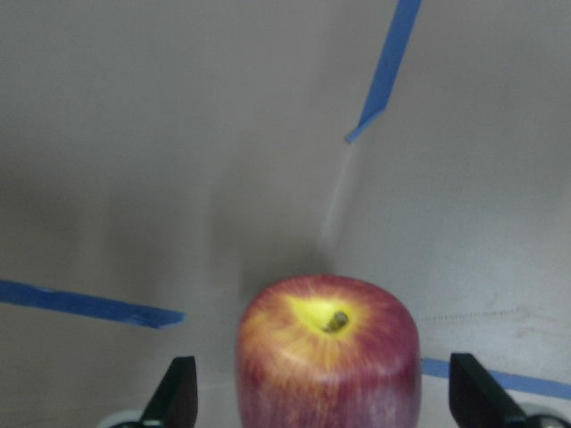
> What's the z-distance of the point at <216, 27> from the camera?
Close to 162mm.
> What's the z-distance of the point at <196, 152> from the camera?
Close to 173mm.
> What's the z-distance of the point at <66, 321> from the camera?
Close to 180mm.
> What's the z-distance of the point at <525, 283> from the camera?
Close to 218mm.
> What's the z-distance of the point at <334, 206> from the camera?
Close to 189mm.
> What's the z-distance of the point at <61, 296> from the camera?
Close to 176mm.
